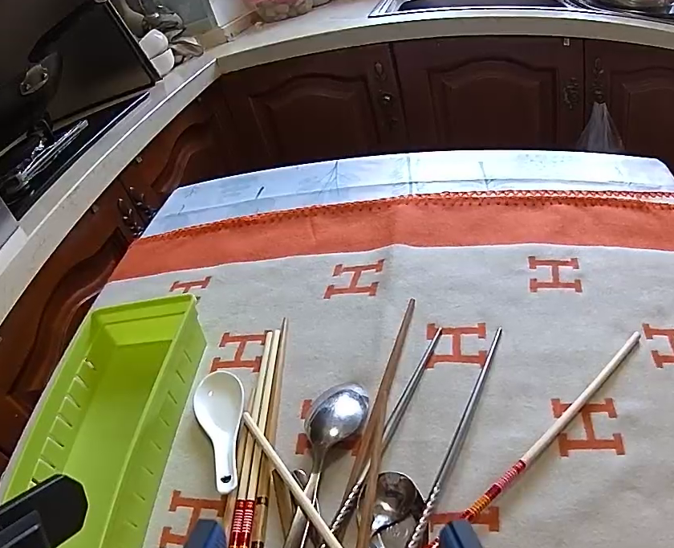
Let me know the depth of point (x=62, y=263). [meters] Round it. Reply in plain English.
The z-distance from the camera to point (x=62, y=263) is 0.56 m.

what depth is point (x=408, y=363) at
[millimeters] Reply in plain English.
Relative to the camera, point (x=408, y=363) sits at a depth of 349 mm.

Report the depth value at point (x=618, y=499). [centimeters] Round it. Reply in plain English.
From the lens, point (x=618, y=499) is about 23 cm away.

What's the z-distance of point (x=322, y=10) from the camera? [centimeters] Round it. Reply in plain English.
Measured from the camera, point (x=322, y=10) is 115 cm away.

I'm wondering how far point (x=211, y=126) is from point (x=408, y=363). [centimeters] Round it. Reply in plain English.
Measured in 3D, the distance from point (x=408, y=363) to point (x=211, y=126) is 76 cm.

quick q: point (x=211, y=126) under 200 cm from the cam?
yes

